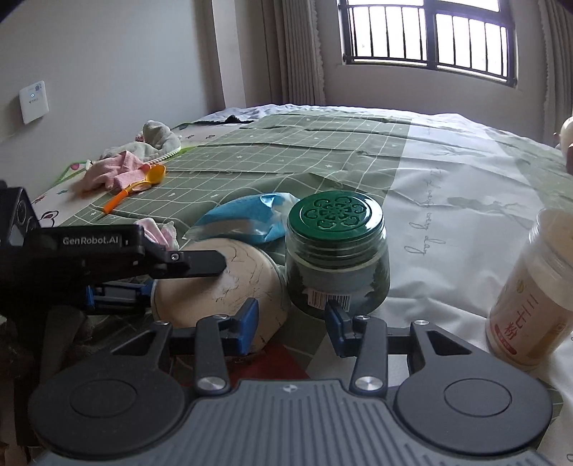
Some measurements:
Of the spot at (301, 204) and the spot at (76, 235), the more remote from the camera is the spot at (301, 204).
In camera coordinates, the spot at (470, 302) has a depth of 190 millimetres.
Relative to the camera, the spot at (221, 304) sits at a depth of 158 millimetres.
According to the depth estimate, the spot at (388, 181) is 392 millimetres from the camera.
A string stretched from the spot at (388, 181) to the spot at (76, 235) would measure 399 millimetres.
